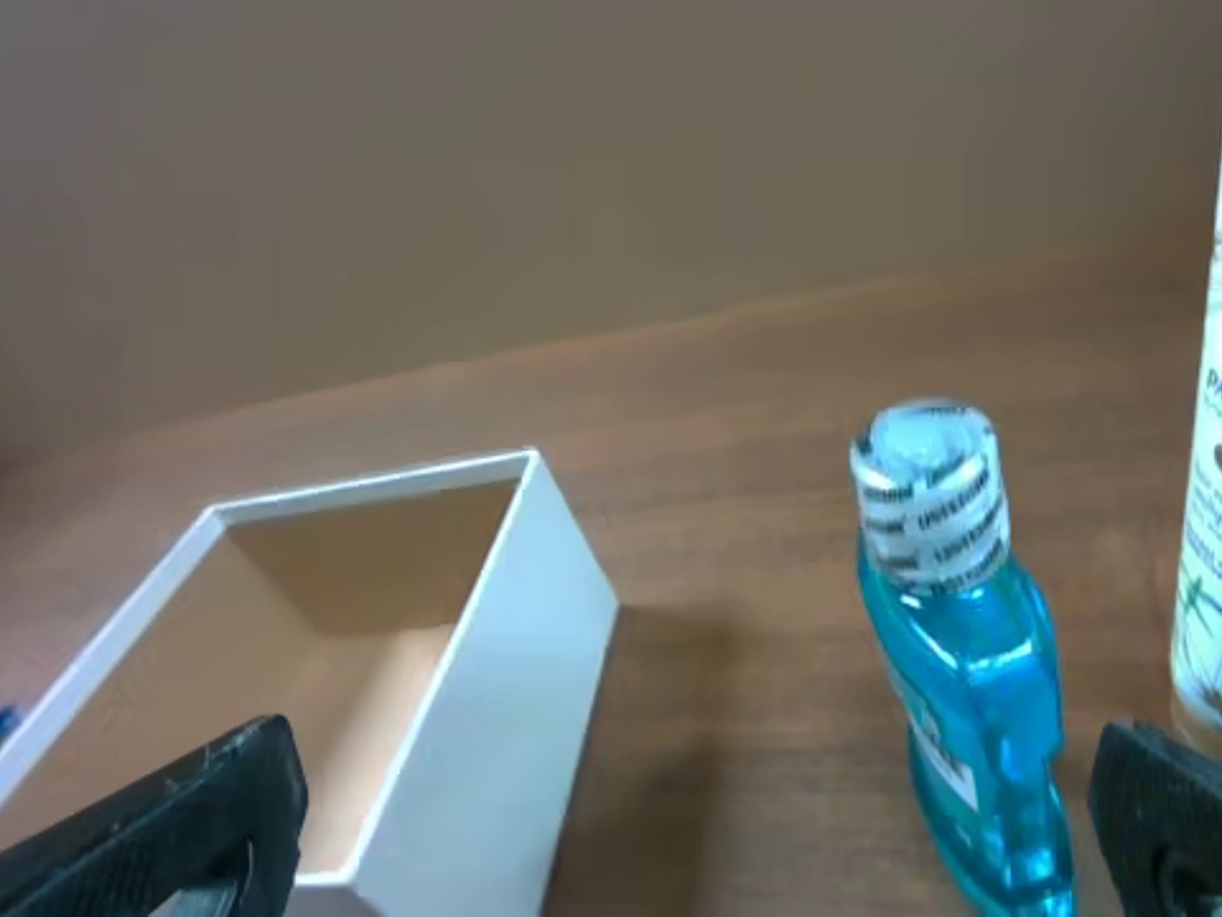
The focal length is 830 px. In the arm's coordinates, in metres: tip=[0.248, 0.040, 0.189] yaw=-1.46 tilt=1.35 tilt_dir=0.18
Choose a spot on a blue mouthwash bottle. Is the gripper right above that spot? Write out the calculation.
Blue mouthwash bottle: pixel (948, 589)
Where the gripper would land: below the picture
Error right in the picture ≈ 0.035 m
Error up in the picture ≈ 0.074 m
Picture right, in the arm's axes = (cos(yaw), sin(yaw)) = (cos(-1.46), sin(-1.46)) = (0.111, -0.994)
Picture up, in the arm's axes = (-sin(yaw), cos(yaw)) = (0.994, 0.111)
Move = error right × picture right + error up × picture up = 0.035 × (0.111, -0.994) + 0.074 × (0.994, 0.111) = (0.077, -0.027) m
Goal = tip + move = (0.248, 0.040) + (0.077, -0.027) = (0.325, 0.013) m
Length of the move = √(0.077² + (-0.027)²) = 0.082 m
Lined up (within 0.02 m)? 0.082 ≥ 0.02, so no
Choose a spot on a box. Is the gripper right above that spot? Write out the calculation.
Box: pixel (383, 607)
Where the gripper would land: below the picture
Error right in the picture ≈ -0.237 m
Error up in the picture ≈ 0.239 m
Picture right, in the arm's axes = (cos(yaw), sin(yaw)) = (cos(-1.46), sin(-1.46)) = (0.111, -0.994)
Picture up, in the arm's axes = (-sin(yaw), cos(yaw)) = (0.994, 0.111)
Move = error right × picture right + error up × picture up = -0.237 × (0.111, -0.994) + 0.239 × (0.994, 0.111) = (0.211, 0.262) m
Goal = tip + move = (0.248, 0.040) + (0.211, 0.262) = (0.459, 0.302) m
Length of the move = √(0.211² + 0.262²) = 0.336 m
Lined up (within 0.02 m)? 0.336 ≥ 0.02, so no
